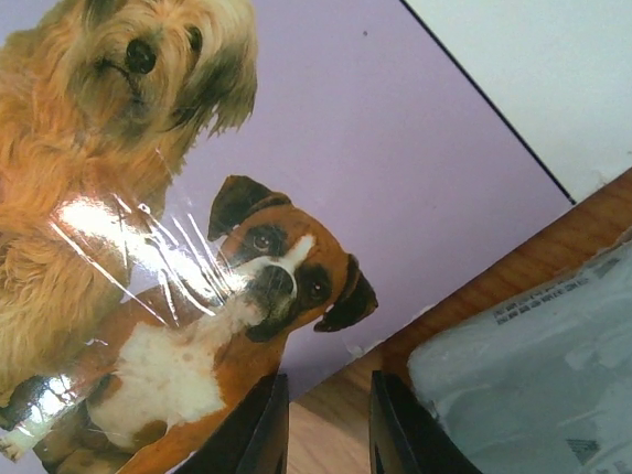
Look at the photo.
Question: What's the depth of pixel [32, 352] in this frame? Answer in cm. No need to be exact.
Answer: 11 cm

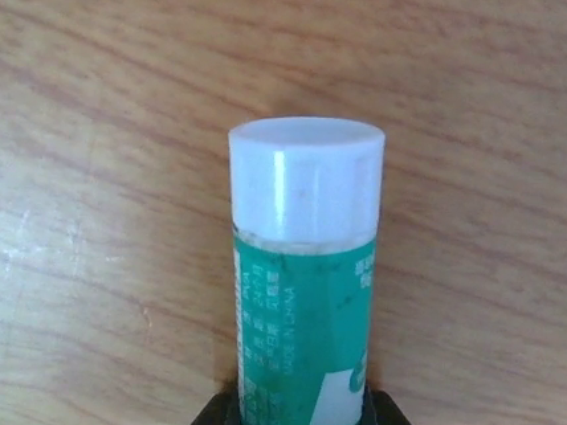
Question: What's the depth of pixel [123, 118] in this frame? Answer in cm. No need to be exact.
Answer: 7 cm

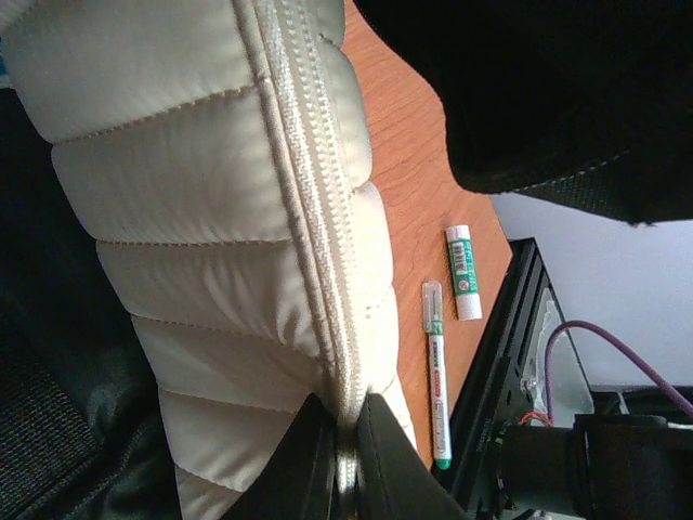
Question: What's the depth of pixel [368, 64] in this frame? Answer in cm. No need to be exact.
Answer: 33 cm

